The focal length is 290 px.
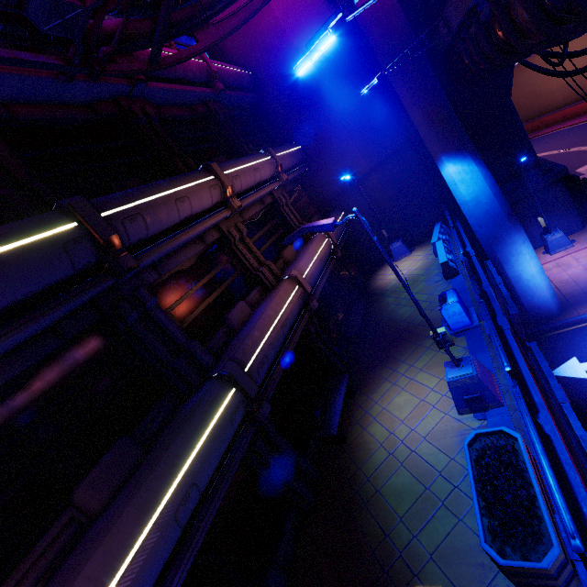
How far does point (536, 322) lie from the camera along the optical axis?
13555mm

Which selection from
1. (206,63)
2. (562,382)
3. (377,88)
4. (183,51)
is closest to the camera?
(183,51)

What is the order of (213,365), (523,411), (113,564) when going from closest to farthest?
(113,564)
(523,411)
(213,365)

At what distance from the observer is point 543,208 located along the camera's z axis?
653 inches

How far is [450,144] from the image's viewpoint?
1322 cm

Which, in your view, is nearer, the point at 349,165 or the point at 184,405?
the point at 184,405

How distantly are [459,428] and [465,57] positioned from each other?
40.6ft

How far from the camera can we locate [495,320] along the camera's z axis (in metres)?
8.61

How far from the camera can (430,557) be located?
5594mm

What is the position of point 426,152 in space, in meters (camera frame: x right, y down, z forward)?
(7.89, -8.32, 17.34)

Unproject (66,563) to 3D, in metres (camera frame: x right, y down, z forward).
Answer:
(-3.31, 3.94, 4.29)

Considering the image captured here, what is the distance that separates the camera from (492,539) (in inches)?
183

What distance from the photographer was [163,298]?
7.88m

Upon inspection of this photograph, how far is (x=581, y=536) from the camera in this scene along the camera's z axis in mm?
4137

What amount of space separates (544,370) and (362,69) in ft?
56.9

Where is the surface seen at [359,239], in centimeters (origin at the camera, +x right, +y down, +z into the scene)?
(443, -358, 1956)

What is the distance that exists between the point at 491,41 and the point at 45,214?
11638 millimetres

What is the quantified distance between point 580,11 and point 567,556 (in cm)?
778

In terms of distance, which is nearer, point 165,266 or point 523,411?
point 523,411

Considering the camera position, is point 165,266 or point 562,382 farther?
point 562,382

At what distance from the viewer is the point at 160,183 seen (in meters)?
7.88

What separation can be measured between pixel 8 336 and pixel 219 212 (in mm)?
6452

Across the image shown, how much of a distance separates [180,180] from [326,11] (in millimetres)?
14575
